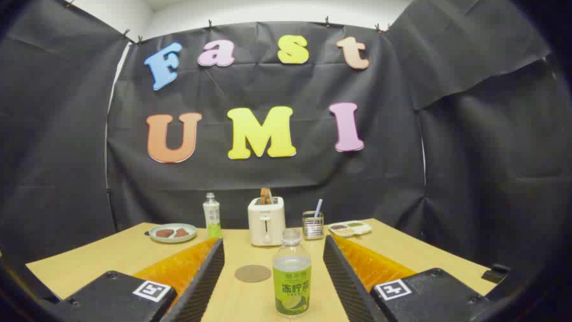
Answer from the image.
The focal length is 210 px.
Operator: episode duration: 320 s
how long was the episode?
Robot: The episode was 320 s long.
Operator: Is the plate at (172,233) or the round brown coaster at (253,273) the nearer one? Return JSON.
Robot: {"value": "round brown coaster"}
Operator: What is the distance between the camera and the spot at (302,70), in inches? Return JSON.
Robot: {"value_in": 40.0}
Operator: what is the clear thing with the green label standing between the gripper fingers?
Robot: It's a drink bottle.
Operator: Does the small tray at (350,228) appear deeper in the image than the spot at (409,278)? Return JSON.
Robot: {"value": true}
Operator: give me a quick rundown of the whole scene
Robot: A gripper with two fingers faces a light wooden table with two green-labelled bottles, a white toaster, a plate with brown items on it, a round coaster, a holder with something sticking out and a white tray. Black fabric hangs around the table, with colourful letters on it spelling "Fast UMI".
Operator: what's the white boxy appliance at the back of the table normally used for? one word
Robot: Toasting
